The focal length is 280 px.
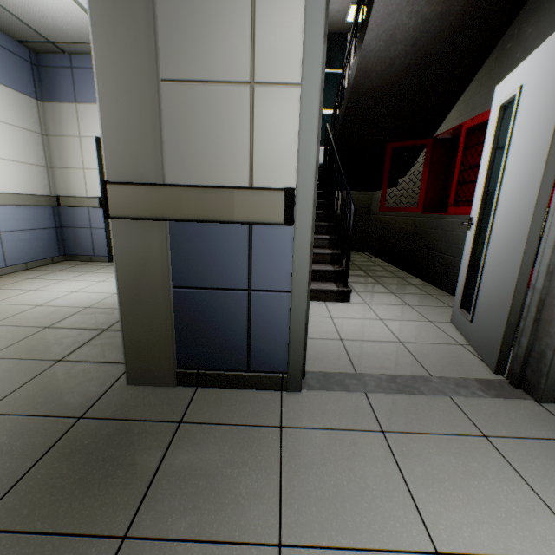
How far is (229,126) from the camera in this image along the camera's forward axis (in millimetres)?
1334

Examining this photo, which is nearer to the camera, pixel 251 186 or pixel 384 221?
pixel 251 186

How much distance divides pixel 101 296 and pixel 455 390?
3.52 meters

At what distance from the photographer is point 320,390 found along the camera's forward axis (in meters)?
1.66

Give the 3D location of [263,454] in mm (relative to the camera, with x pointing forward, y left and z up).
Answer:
(1213, 63, -775)

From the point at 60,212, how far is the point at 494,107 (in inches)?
245

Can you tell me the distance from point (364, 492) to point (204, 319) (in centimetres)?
108

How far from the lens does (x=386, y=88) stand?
3672mm

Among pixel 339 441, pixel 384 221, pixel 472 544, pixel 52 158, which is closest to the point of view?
pixel 472 544

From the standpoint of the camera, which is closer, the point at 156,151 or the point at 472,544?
the point at 472,544

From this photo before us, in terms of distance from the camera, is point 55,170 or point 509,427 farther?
point 55,170

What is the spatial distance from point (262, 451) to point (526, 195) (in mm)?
2098

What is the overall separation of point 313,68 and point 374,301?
2684 millimetres

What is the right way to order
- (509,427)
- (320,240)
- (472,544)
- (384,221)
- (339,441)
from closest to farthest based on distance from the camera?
(472,544)
(339,441)
(509,427)
(320,240)
(384,221)

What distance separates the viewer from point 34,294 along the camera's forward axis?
10.5 feet

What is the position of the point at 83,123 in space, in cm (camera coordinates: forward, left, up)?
(456, 319, 253)

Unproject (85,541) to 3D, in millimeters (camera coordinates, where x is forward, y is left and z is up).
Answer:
(879, 608, -836)

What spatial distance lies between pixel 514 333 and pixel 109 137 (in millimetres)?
2589

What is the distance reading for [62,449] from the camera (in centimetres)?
120

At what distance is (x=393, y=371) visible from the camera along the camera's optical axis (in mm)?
1893

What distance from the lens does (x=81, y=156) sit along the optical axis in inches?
184

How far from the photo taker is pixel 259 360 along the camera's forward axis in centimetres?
162

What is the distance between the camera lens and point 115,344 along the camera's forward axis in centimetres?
212
